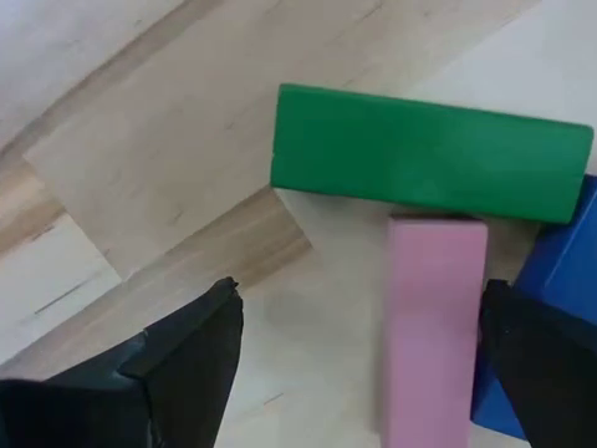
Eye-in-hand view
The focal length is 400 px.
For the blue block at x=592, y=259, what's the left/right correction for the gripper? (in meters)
Right by 0.057 m
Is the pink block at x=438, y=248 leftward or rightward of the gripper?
Right
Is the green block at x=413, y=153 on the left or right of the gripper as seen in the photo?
Right
